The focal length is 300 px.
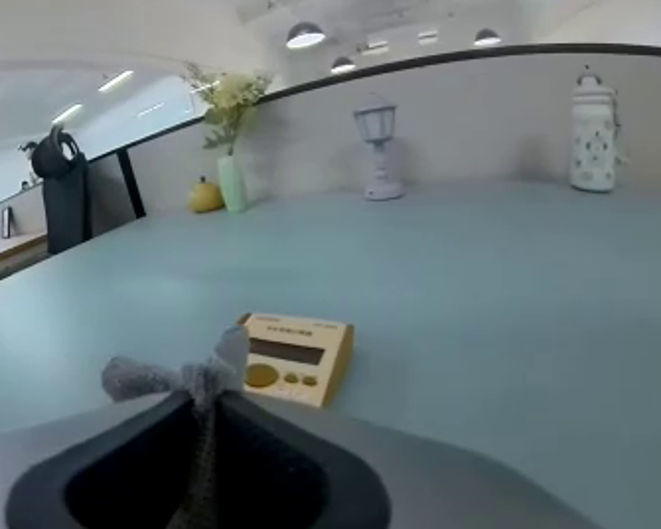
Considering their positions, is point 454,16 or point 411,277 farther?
point 454,16

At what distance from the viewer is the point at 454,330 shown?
213 mm

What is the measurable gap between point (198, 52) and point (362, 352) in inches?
180.00

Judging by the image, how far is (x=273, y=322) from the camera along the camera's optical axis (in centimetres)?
19.9

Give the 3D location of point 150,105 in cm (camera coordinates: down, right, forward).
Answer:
(-302.4, -313.6, 435.4)

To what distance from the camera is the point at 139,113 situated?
440.9 cm

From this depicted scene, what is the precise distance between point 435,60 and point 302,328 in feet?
2.017

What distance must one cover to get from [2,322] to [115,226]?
79.6cm

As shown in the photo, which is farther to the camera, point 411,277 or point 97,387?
point 411,277

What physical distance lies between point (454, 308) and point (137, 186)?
3.133 ft

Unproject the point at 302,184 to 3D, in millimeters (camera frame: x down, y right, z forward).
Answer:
(-188, -59, 701)

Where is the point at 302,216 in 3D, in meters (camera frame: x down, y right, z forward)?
(-0.083, -0.045, 0.520)

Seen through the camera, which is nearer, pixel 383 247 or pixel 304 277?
pixel 304 277

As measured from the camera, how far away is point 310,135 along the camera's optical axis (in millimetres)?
647

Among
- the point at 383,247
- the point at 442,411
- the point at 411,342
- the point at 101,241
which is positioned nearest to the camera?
the point at 442,411

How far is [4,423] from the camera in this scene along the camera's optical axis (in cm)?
10.7

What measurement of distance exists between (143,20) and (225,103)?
11.333 ft

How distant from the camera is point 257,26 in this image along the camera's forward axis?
440.5 cm

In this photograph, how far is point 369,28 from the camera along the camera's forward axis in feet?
16.319

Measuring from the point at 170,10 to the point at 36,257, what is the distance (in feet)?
12.447

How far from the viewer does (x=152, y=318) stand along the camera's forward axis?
0.242 metres

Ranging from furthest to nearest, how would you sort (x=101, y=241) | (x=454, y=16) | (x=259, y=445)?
(x=454, y=16), (x=101, y=241), (x=259, y=445)

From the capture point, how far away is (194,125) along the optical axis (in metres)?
0.681
